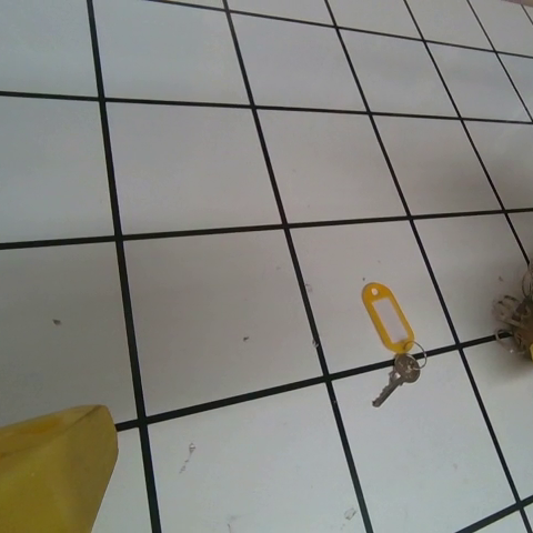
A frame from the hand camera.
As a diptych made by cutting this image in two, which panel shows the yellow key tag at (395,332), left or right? Right
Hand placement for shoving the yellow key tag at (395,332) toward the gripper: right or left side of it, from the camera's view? Right
